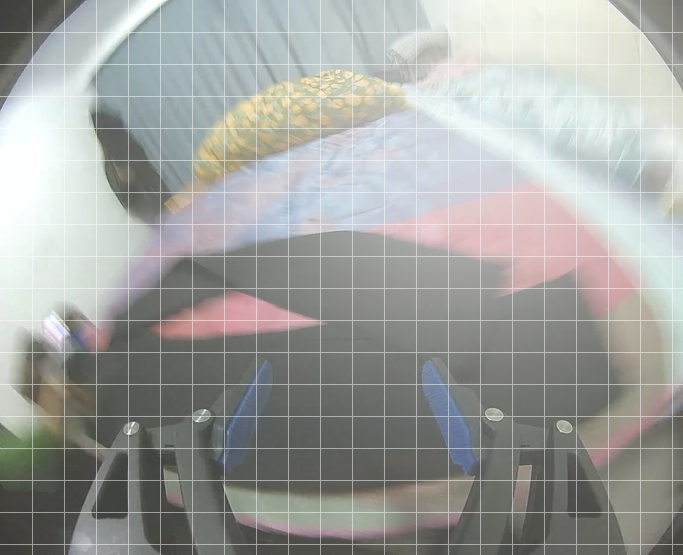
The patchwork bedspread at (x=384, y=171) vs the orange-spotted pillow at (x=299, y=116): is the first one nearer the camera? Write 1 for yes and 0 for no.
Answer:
1
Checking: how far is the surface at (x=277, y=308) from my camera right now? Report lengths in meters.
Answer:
About 0.297 meters
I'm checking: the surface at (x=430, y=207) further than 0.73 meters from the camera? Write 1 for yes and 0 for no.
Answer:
0
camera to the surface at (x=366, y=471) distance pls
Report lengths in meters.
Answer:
About 0.148 meters
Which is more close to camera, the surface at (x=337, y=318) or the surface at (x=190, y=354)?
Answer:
The surface at (x=337, y=318)
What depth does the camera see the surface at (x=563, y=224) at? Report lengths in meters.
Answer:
About 0.218 meters
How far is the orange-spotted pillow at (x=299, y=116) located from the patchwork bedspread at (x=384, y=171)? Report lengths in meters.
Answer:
About 0.551 meters
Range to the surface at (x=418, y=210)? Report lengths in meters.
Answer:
About 0.341 meters
